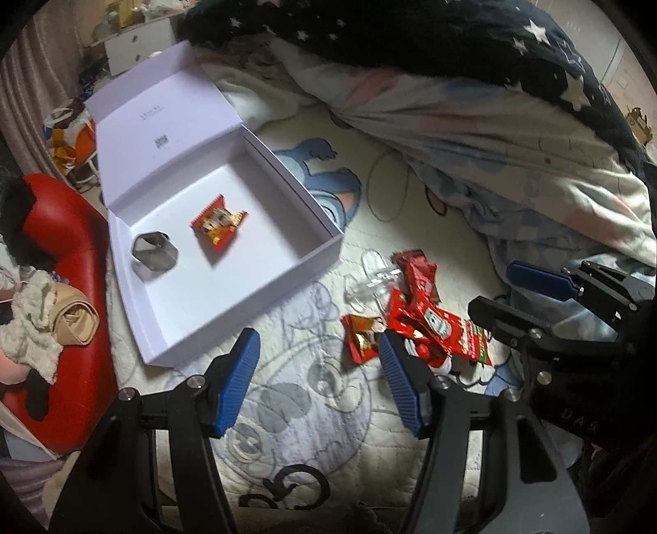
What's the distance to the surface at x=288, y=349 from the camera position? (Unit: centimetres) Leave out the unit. 23.4
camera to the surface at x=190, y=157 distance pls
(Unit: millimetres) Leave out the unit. 267
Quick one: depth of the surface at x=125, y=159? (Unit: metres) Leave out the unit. 0.245
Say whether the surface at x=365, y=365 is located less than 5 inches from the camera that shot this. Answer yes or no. No
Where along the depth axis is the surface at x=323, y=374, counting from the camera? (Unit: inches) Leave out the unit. 9.1
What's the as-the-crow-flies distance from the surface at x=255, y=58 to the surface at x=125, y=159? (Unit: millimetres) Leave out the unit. 289
